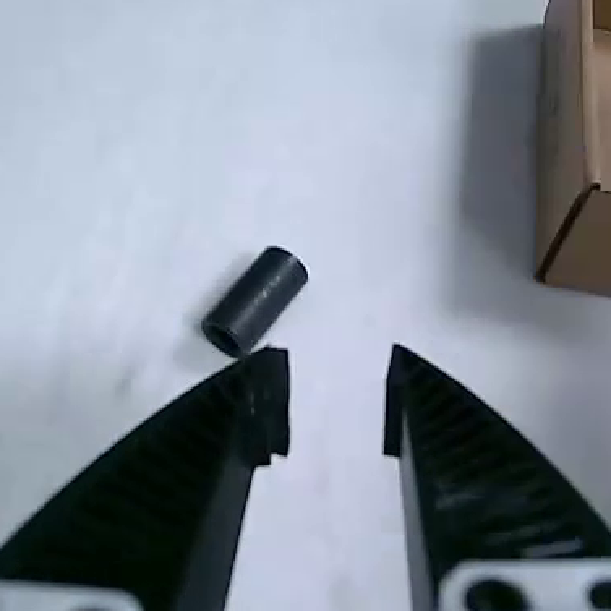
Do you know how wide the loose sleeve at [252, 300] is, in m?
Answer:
0.018
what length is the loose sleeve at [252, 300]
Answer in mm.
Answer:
38
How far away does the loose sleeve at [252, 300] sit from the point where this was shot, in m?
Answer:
0.224
